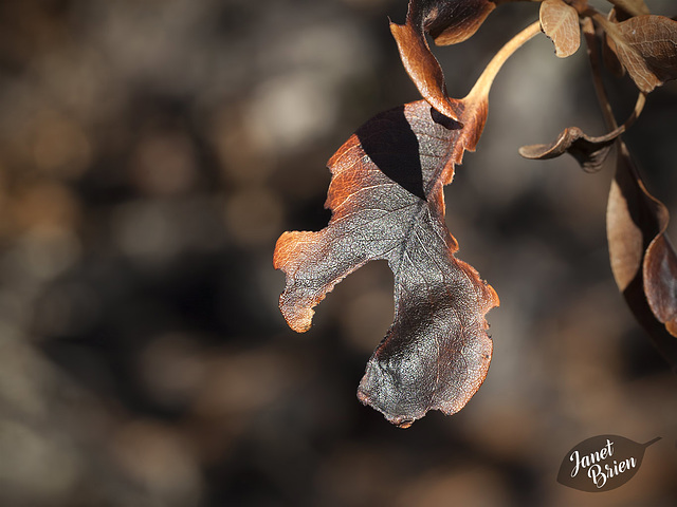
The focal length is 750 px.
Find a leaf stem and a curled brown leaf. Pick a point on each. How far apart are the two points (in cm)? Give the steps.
Leaf stem: at (598, 73), depth ≈ 13.7 cm
Curled brown leaf: at (413, 251), depth ≈ 12.1 cm
Difference across the image ≈ 4.8 cm
Depth difference = 13.7 − 12.1 = 1.6 cm
Total distance = √(difference across the image² + depth difference²) = √(4.8² + 1.6²) = 5.1 cm
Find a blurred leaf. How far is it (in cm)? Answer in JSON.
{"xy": [582, 144], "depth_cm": 12.7}
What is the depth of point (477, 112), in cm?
12.2
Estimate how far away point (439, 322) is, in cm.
12.1
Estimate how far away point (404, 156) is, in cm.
12.0
